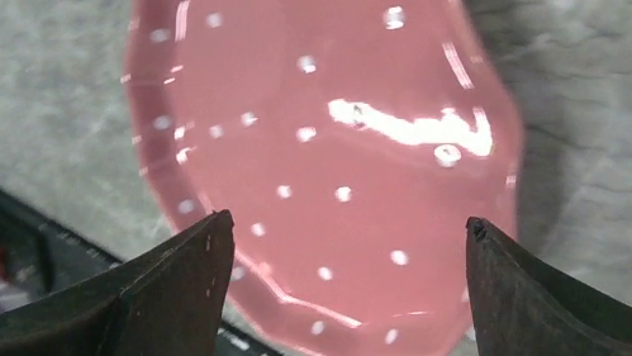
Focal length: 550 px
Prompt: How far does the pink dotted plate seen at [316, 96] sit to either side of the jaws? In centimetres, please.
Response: 1.5 cm to the left to line up with the pink dotted plate seen at [316, 96].

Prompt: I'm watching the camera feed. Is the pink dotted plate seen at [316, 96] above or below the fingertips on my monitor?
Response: In the image, the pink dotted plate seen at [316, 96] is above the fingertips.

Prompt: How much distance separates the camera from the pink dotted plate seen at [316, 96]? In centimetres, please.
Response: Looks like 21.7 cm.

